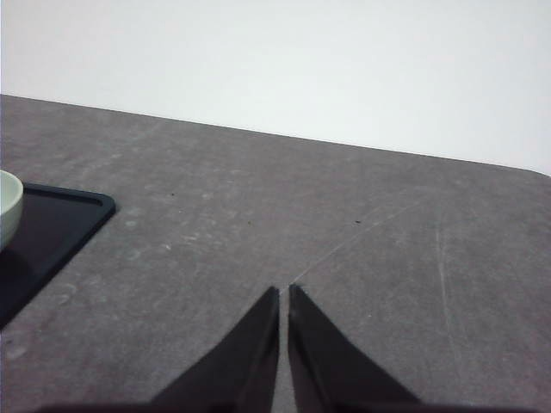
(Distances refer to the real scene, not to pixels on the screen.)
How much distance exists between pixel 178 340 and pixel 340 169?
0.40 meters

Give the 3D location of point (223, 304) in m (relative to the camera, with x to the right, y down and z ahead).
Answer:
(-0.049, 0.081, 0.319)

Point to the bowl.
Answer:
[8,206]

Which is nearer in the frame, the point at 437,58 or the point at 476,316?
the point at 476,316

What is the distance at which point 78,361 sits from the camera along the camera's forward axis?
10.11 inches

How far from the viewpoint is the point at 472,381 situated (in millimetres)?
281

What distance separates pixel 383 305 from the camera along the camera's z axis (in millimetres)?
343

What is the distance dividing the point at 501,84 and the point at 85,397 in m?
0.71

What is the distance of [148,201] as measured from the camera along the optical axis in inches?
17.70

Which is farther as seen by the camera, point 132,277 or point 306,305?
point 132,277

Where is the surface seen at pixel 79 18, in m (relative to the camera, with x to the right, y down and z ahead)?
(-0.343, -0.316, 0.659)

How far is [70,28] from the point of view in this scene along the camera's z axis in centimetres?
66.8

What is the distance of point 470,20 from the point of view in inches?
24.14

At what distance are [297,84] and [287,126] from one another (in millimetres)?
77

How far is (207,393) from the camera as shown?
6.9 centimetres

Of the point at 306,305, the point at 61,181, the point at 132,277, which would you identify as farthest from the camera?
the point at 61,181

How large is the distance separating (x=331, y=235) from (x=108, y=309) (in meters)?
0.24

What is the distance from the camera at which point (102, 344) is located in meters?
0.27
